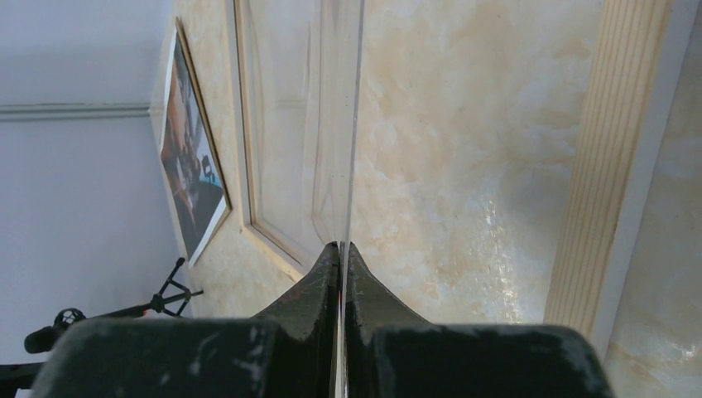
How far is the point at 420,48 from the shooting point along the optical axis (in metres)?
0.172

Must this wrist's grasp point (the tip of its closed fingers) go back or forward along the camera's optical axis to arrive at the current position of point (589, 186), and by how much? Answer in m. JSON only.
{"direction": "back", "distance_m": 0.027}

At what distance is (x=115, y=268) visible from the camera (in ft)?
2.930

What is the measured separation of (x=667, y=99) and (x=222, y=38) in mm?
404

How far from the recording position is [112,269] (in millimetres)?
889

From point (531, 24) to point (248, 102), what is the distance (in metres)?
0.290

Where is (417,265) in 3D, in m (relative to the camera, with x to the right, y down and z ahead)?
(0.037, 0.036, 0.200)

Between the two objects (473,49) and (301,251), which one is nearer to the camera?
(473,49)

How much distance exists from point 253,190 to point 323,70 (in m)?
0.173

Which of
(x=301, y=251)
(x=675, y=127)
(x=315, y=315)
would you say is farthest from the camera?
(x=301, y=251)

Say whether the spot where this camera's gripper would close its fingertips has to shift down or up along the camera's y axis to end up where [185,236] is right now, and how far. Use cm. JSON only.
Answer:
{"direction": "down", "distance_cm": 5.7}

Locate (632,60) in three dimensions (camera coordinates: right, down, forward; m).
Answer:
(0.085, -0.042, 0.107)

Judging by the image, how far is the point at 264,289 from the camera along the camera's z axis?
1.381 ft

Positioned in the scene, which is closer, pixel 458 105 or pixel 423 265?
pixel 458 105

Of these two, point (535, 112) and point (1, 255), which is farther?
point (1, 255)

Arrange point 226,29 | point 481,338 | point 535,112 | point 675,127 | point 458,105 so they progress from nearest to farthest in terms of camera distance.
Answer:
point 481,338 < point 675,127 < point 535,112 < point 458,105 < point 226,29

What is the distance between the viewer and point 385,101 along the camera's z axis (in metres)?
0.199

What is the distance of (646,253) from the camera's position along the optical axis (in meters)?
0.112

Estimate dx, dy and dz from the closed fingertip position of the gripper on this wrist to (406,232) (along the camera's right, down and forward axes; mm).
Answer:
(35, -3, 54)

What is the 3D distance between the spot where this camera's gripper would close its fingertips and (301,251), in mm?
167

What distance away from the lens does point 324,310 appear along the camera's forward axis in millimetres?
82

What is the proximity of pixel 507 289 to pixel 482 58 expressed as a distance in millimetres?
99

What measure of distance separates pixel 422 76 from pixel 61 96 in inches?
38.70

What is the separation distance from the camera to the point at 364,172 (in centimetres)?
22.5

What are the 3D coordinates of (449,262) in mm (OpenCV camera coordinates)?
(50, 31, 181)

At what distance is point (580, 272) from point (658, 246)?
0.026m

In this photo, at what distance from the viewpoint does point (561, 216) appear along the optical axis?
0.132m
